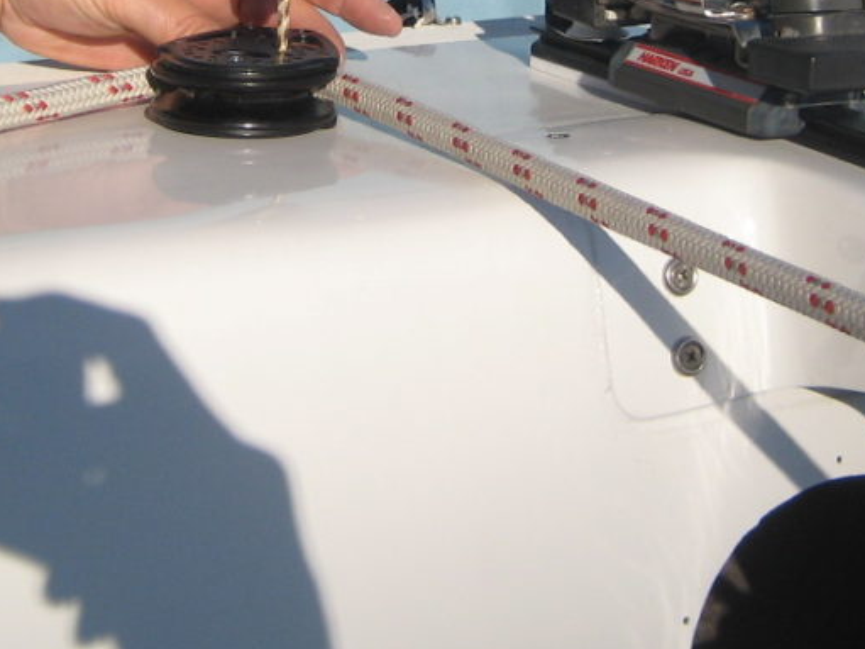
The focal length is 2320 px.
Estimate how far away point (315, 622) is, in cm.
82.9
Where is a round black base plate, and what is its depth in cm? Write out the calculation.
Location: (246, 83)
Endpoints: (153, 88), (336, 75)
Size in the image = sqrt((336 - 153)^2 + (88 - 75)^2) = 183 px
Physical size: about 7.6 cm
Distance = focal length * physical size / size in the image = 2320 * 7.6 / 183 = 96.3 cm
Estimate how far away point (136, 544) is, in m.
0.800
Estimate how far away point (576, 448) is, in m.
0.874
